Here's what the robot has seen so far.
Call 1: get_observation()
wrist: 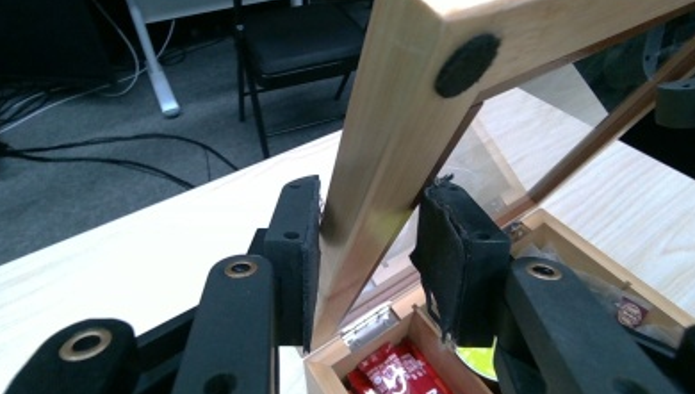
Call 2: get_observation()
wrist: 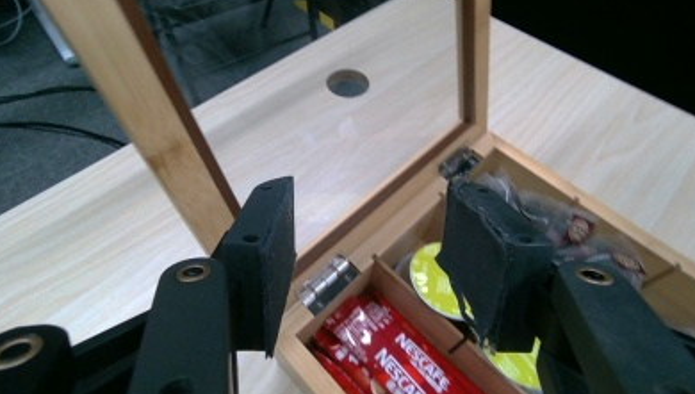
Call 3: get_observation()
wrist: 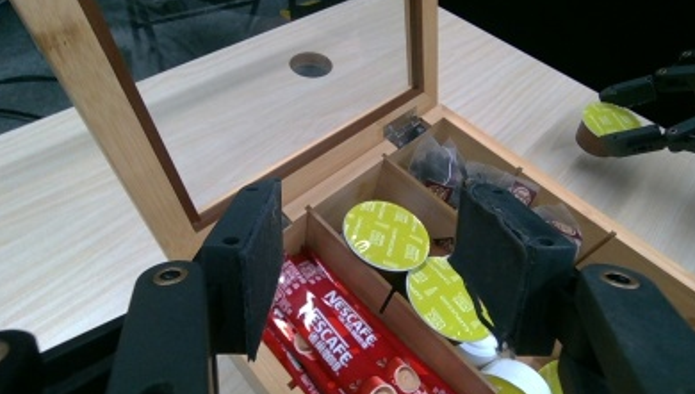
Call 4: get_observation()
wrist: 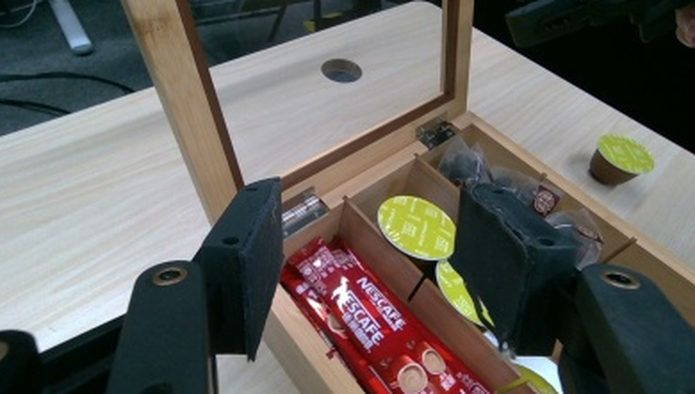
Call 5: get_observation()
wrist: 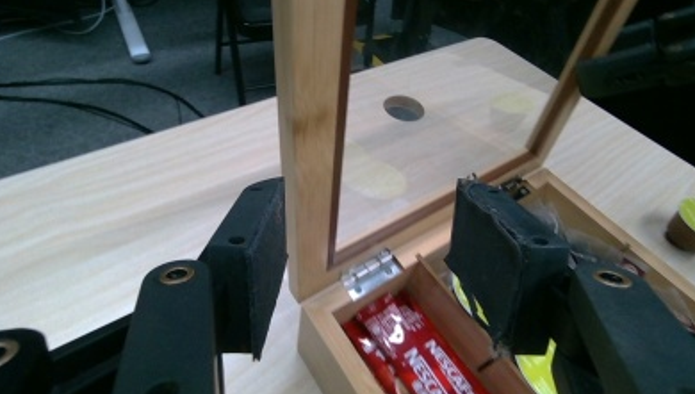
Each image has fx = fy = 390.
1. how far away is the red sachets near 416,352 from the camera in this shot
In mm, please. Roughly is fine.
224 mm
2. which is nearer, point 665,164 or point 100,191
Point 100,191
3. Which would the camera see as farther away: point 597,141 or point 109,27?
Point 109,27
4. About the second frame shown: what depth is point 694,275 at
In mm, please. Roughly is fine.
250 mm
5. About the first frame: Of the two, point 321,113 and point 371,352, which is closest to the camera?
Point 371,352
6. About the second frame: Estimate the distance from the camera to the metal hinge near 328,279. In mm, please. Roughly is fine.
235 mm
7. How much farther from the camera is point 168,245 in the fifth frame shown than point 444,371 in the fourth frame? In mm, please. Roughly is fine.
93 mm
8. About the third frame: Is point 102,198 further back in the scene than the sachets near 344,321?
Yes
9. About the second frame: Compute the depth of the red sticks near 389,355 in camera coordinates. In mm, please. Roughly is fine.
228 mm
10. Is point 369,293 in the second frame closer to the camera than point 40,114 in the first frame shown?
Yes
